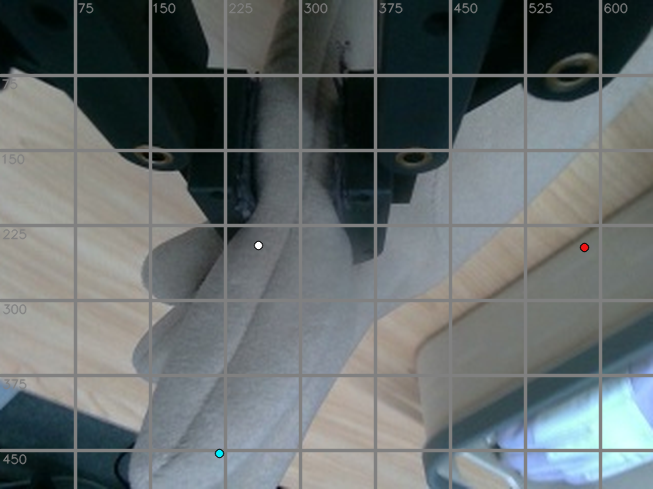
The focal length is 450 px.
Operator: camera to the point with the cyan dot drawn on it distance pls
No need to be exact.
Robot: roughly 75 mm
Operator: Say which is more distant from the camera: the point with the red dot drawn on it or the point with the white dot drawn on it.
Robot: the point with the red dot drawn on it
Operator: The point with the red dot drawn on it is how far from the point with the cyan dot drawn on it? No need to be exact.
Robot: roughly 243 mm
